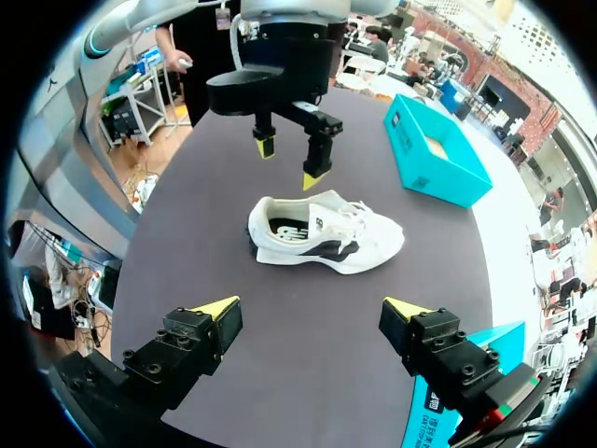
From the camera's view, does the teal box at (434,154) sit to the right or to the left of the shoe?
right
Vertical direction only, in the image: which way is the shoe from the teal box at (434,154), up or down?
down
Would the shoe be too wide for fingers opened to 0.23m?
no
